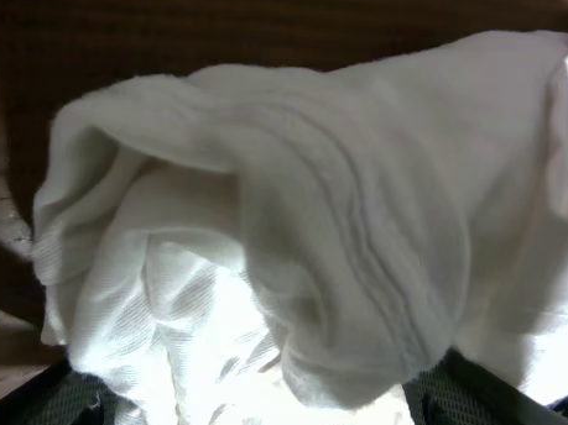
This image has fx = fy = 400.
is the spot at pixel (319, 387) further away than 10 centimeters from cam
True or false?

false

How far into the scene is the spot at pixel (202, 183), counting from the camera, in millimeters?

60 millimeters

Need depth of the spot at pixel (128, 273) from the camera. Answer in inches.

2.5 inches

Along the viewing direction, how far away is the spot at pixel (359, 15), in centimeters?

8.1 centimeters

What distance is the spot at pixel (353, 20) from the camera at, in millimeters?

81 millimeters

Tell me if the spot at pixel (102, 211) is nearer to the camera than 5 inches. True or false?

true

